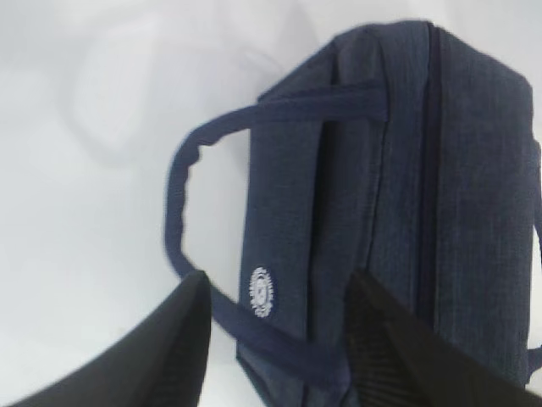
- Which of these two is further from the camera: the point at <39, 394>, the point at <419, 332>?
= point at <419, 332>
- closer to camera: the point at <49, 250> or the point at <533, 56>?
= point at <49, 250>
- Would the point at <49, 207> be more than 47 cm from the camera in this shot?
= nope
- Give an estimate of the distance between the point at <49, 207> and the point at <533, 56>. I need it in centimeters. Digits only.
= 48.2
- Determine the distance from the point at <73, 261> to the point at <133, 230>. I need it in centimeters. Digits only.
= 5.1
